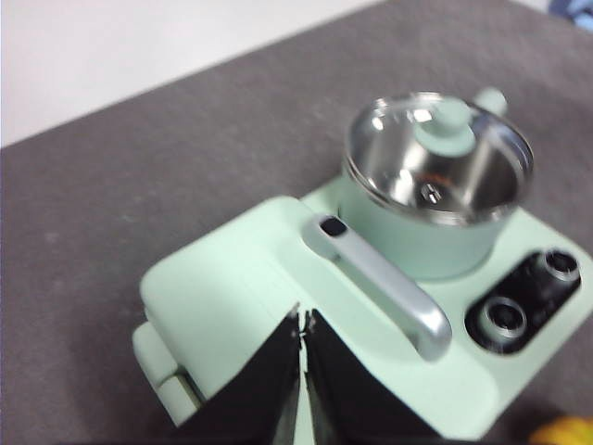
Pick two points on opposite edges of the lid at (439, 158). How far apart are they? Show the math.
Actual size ~ 15.7 cm
Opposite edges: (345, 164), (531, 153)
Size in pixels = sqrt((531 - 345)**2 + (164 - 153)**2) = 186 px
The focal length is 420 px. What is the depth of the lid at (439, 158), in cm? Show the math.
Depth = focal length * actual size / size in pixels = 420 * 15.7 / 186 = 35.5 cm
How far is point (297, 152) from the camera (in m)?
0.58
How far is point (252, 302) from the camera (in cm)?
33.0
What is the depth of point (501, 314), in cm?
34.0
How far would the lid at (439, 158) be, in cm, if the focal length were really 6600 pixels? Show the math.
Depth = focal length * actual size / size in pixels = 6600 * 15.7 / 186 = 557.1 cm
